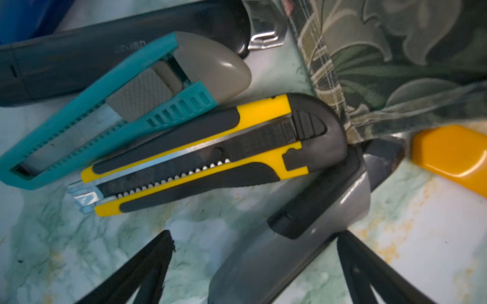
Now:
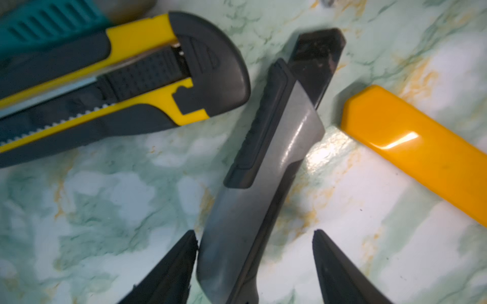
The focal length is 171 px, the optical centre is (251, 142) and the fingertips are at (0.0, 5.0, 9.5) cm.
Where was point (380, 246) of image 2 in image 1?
[475, 282]
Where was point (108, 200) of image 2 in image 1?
[197, 245]
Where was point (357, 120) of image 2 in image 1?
[431, 155]
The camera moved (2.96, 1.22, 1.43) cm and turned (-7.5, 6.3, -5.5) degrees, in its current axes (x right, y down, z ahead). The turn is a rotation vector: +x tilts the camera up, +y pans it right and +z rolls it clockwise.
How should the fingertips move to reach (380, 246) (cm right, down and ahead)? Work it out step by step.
In image 1: (475, 282)
Lens distortion: small, but non-square pixels can throw off triangulation
Depth ≈ 11.0 cm
Right of the camera ≈ 8.3 cm
Down from the camera ≈ 6.3 cm
Offset = (right, down, depth) - fingertips = (8.3, 6.3, 11.0) - (0.0, 5.0, 9.5) = (8.3, 1.3, 1.5) cm
Is that point where the fingertips would close? no
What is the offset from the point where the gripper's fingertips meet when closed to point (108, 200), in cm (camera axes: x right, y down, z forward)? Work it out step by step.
In image 1: (197, 245)
Lens distortion: small
Corrected for the turn = (197, 245) rotated by (7.5, -6.3, 5.5) degrees = (171, 214)
Disparity in x = 171 - 108 = 63 px
Pixels from centre = 171 - 251 = -80 px
Depth = (focal length * move right - pixels from centre * move ahead) / disparity = (171 * 2.96 - (-80) * 1.43) / 63 = (506.16 - (-114.4)) / 63 = 620.56 / 63 = 9.9 cm
Right of the camera ≈ -8.4 cm
Down from the camera ≈ 3.1 cm
Offset = (right, down, depth) - fingertips = (-8.4, 3.1, 9.9) - (0.0, 5.0, 9.5) = (-8.4, -1.9, 0.4) cm
Is that point where the fingertips would close? no
